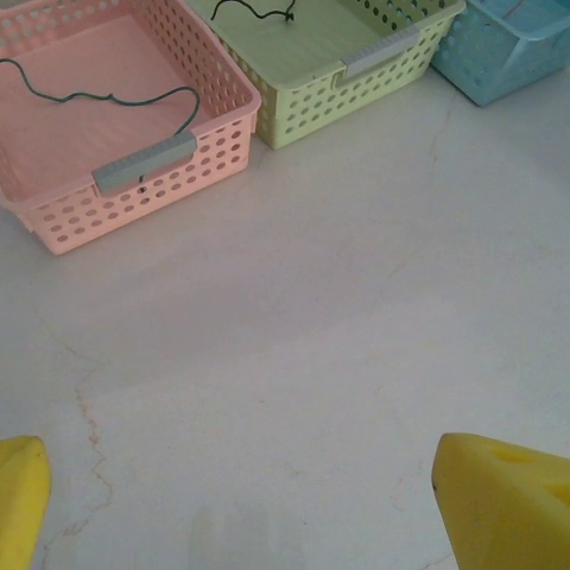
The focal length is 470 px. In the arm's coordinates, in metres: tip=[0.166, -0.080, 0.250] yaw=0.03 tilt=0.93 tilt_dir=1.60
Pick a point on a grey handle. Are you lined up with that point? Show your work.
Grey handle: at (112, 175)
Going straight down, the gripper lands at: (243, 508)
Gap right in the picture ≈ -0.089 m
Gap up in the picture ≈ 0.209 m
Picture right, in the arm's axes = (cos(yaw), sin(yaw)) = (cos(0.03), sin(0.03)) = (1.000, 0.030)
Picture up, in the arm's axes = (-sin(yaw), cos(yaw)) = (-0.030, 1.000)
Move = gap right · picture right + gap up · picture up = -0.089 · (1.000, 0.030) + 0.209 · (-0.030, 1.000) = (-0.095, 0.206) m
Goal = tip + move = (0.166, -0.080) + (-0.095, 0.206) = (0.071, 0.126) m
Distance to move = √((-0.095)² + 0.206²) = 0.227 m
Lined up (within 0.02 m)? 0.227 ≥ 0.02, so no
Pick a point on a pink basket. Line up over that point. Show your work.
Pink basket: at (64, 165)
Going straight down, the gripper lands at: (243, 508)
Gap right in the picture ≈ -0.162 m
Gap up in the picture ≈ 0.289 m
Picture right, in the arm's axes = (cos(yaw), sin(yaw)) = (cos(0.03), sin(0.03)) = (1.000, 0.030)
Picture up, in the arm's axes = (-sin(yaw), cos(yaw)) = (-0.030, 1.000)
Move = gap right · picture right + gap up · picture up = -0.162 · (1.000, 0.030) + 0.289 · (-0.030, 1.000) = (-0.171, 0.284) m
Goal = tip + move = (0.166, -0.080) + (-0.171, 0.284) = (-0.005, 0.204) m
Distance to move = √((-0.171)² + 0.284²) = 0.332 m
Already lined up (within 0.02 m)? 0.332 ≥ 0.02, so no
